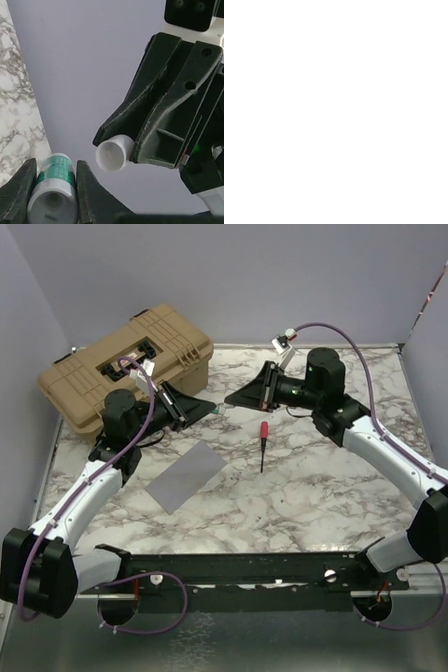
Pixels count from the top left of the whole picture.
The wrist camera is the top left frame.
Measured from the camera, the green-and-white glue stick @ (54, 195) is 0.102 m away.
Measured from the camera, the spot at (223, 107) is 0.310 m away.
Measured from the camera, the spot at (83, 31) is 0.792 m away.
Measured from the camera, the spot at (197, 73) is 0.222 m away.
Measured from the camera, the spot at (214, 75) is 0.243 m away.
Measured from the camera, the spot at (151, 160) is 0.215 m away.
